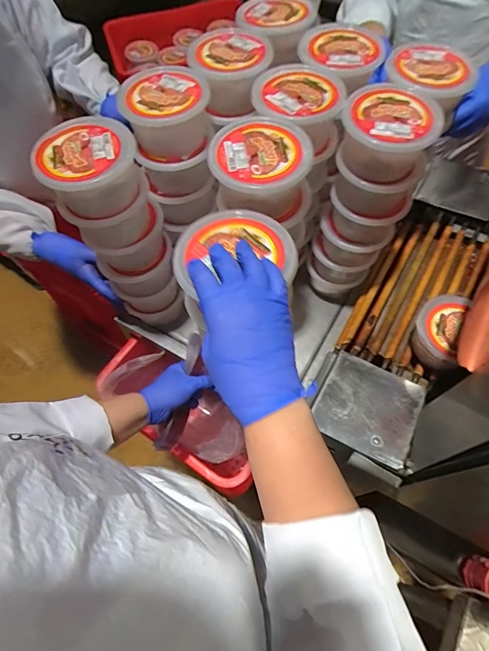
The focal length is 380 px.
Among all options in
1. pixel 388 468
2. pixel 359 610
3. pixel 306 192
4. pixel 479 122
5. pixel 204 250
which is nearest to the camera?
pixel 359 610

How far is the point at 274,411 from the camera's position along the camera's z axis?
0.300 m

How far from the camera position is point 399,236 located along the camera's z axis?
771mm

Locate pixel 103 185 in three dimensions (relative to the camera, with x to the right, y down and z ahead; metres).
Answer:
(-0.160, -0.160, 0.437)

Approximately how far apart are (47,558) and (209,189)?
52.3 centimetres

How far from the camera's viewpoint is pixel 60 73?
79.4cm

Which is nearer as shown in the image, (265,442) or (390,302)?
(265,442)

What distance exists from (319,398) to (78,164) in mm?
454

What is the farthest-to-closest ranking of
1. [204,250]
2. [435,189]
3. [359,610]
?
[435,189]
[204,250]
[359,610]

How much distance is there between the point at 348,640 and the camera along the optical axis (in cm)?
24.4

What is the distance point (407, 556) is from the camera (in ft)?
3.675

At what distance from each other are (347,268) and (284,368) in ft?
1.377

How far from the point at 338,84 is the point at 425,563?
122.8cm

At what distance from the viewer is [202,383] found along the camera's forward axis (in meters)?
0.603

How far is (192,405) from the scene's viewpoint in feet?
2.103

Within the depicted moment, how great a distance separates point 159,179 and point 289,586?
508 millimetres

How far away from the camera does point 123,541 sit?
208 mm

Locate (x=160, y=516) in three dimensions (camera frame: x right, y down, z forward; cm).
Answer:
(-5.4, 12.3, 24.7)

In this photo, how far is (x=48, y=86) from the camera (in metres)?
0.796

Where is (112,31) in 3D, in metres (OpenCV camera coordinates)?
(-0.484, -1.078, 1.406)

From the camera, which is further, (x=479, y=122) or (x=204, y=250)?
(x=479, y=122)

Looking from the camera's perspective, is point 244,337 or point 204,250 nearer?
point 244,337

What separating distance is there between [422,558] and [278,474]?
109.5 centimetres
